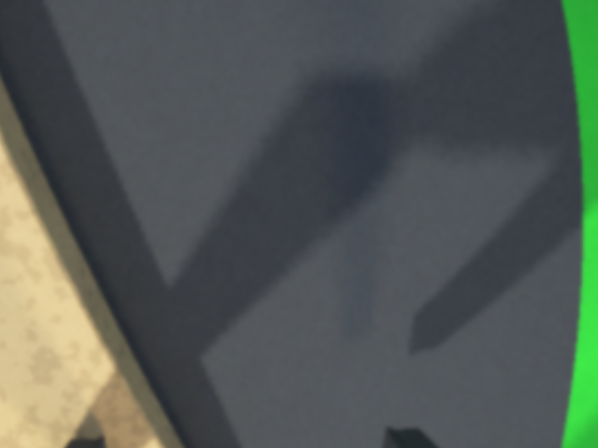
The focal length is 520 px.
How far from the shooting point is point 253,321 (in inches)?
5.15

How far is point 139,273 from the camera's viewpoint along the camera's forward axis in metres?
0.118

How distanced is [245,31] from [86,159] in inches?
1.80

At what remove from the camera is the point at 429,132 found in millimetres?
132

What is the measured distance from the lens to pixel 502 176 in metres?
0.144

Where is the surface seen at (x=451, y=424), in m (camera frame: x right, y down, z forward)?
(0.056, 0.068, 0.166)

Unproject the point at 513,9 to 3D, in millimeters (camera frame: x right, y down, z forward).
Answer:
(63, -61, 131)

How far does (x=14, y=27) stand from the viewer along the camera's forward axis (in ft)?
0.310

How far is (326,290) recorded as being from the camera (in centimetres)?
13.5

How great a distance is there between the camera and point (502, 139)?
14.1cm

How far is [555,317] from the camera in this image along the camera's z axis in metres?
0.168

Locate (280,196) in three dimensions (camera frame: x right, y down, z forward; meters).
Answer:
(-0.004, -0.007, 0.124)

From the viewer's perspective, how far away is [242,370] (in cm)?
13.4
